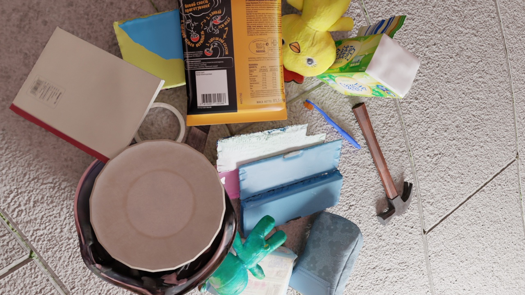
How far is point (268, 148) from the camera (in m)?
0.707
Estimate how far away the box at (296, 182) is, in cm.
75.7
